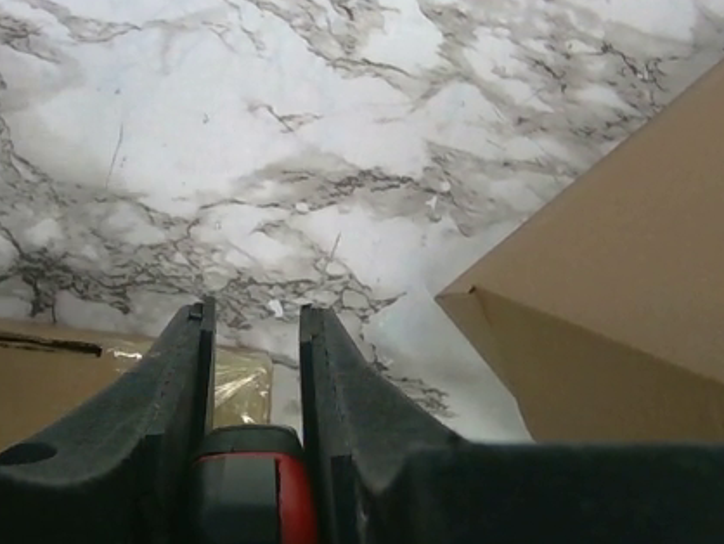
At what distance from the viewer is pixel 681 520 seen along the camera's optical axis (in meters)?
0.034

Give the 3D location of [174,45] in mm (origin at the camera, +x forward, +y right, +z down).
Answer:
(309, -89, -107)

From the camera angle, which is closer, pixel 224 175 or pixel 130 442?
pixel 130 442

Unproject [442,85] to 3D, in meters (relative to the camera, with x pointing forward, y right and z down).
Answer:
(0.320, 0.038, -0.088)

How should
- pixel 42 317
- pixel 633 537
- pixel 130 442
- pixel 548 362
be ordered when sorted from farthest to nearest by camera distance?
pixel 42 317
pixel 548 362
pixel 130 442
pixel 633 537

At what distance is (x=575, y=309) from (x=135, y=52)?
229 millimetres

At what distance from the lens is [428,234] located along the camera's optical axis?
1.037ft

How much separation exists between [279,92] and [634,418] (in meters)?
0.210

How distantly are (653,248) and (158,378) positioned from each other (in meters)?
0.151

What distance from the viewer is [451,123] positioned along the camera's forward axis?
32.0cm

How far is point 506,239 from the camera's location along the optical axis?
1.019 ft

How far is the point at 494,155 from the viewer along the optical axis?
12.63 inches

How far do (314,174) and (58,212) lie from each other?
12.0 centimetres

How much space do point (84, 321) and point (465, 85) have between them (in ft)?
0.681

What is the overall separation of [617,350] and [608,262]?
0.133ft

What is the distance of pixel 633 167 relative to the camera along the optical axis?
0.257 metres

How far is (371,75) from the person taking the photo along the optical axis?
31.7cm

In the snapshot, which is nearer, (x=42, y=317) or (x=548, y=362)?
(x=548, y=362)

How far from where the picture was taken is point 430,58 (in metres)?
0.320

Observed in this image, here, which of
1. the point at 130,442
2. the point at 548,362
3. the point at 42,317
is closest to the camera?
the point at 130,442

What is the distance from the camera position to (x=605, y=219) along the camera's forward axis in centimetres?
23.4

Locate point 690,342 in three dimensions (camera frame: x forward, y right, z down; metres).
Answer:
(0.157, 0.072, 0.015)
